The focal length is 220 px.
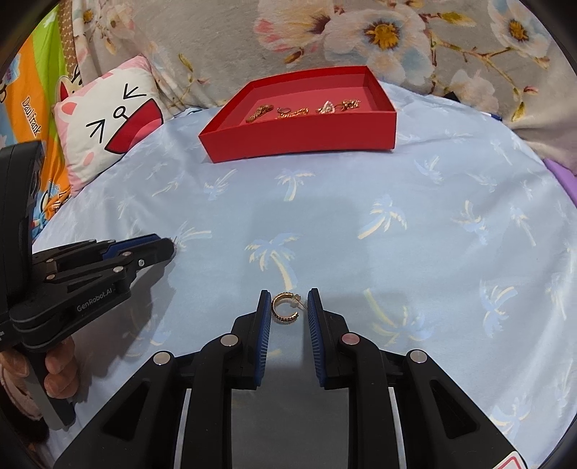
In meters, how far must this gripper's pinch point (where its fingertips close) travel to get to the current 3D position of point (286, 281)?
0.022

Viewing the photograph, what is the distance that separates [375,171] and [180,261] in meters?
0.208

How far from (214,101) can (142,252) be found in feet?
1.812

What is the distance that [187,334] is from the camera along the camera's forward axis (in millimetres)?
130

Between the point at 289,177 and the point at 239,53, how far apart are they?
415 mm

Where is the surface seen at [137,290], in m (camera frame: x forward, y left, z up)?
(0.159, 0.134, -0.042)

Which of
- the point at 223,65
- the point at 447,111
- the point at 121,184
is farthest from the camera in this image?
the point at 223,65

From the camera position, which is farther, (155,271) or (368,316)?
(155,271)

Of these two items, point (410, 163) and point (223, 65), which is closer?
point (410, 163)

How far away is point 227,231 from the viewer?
18.8cm

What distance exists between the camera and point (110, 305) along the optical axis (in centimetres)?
8.9

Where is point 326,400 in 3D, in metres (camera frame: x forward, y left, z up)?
(0.094, -0.019, -0.082)

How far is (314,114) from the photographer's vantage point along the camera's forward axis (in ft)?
0.680

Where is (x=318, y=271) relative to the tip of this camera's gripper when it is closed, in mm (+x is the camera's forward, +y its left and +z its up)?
(20, -18, 17)

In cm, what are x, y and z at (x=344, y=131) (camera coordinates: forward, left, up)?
(21.8, -6.0, 12.2)

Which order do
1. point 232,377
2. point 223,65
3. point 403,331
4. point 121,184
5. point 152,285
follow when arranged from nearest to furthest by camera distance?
point 232,377, point 403,331, point 152,285, point 121,184, point 223,65

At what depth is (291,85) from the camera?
1.223 ft

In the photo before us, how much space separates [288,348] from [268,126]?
222 millimetres

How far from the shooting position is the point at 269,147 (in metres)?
0.252

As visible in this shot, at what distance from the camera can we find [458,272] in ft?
0.417

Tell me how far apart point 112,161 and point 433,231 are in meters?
0.684

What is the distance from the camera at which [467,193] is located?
0.579ft

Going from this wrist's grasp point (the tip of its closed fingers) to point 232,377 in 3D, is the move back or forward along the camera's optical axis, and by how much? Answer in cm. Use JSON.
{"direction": "back", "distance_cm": 6.5}

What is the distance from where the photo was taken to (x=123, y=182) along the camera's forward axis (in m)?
0.325

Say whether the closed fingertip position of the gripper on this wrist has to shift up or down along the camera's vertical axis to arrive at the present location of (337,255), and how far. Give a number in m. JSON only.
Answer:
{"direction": "up", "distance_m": 0.028}
